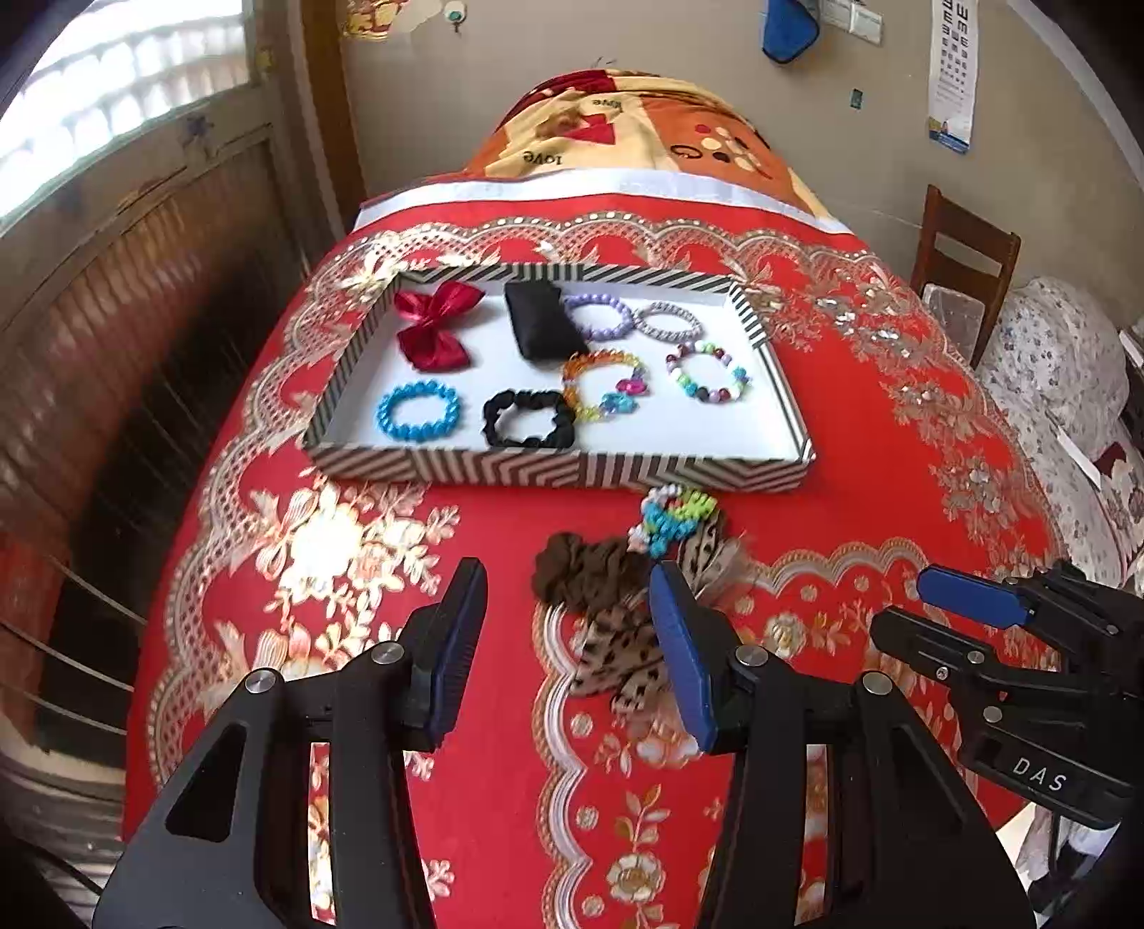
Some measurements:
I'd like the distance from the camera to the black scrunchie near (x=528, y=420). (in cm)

About 30.9 centimeters.

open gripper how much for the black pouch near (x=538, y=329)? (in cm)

About 4.6 centimeters.

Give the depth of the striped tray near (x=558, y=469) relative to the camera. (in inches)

About 10.2 inches.

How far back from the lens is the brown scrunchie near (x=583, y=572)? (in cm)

About 22.6 centimeters.

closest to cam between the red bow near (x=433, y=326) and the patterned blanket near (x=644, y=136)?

The red bow.

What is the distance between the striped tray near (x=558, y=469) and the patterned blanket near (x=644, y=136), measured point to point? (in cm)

About 56.3 centimeters.

